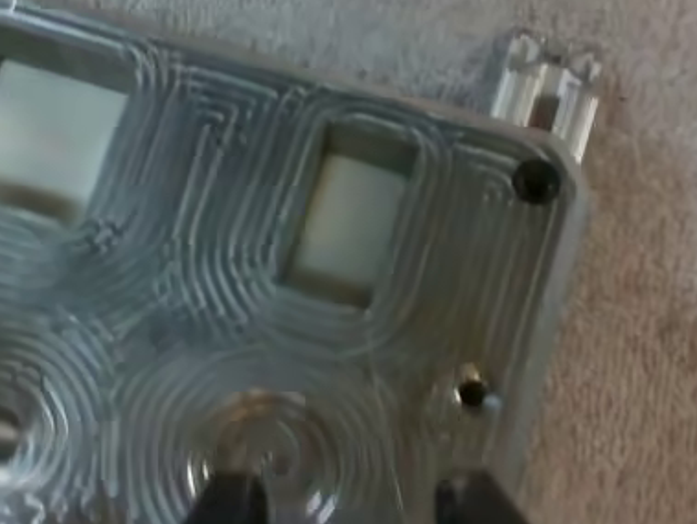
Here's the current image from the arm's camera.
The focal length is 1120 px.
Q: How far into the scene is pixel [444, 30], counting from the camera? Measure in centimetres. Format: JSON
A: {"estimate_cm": 31}
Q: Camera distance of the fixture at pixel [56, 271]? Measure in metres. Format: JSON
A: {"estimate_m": 0.24}
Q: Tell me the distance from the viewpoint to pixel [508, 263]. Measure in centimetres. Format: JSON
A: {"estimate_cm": 24}
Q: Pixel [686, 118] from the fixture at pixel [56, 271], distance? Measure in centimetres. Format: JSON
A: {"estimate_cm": 18}
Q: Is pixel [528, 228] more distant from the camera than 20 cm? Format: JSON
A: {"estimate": true}
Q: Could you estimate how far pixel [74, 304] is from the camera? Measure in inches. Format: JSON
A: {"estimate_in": 9}
